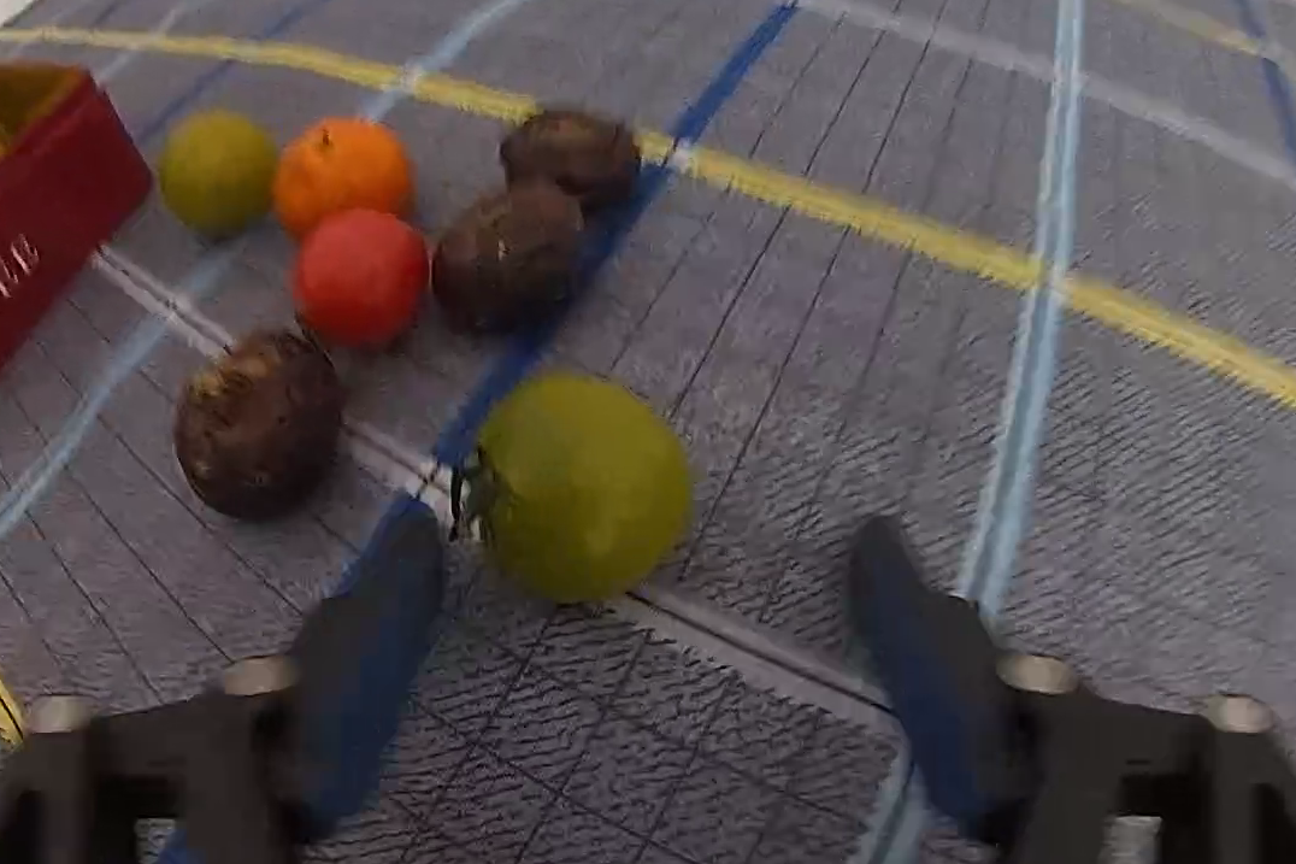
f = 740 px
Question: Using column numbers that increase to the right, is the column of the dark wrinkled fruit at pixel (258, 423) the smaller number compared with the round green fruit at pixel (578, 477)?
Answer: yes

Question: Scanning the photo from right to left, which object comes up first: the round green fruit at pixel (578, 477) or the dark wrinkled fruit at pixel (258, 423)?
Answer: the round green fruit

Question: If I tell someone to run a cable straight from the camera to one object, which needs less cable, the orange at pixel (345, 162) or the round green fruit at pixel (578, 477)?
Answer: the round green fruit

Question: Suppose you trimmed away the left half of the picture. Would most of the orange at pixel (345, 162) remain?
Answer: no

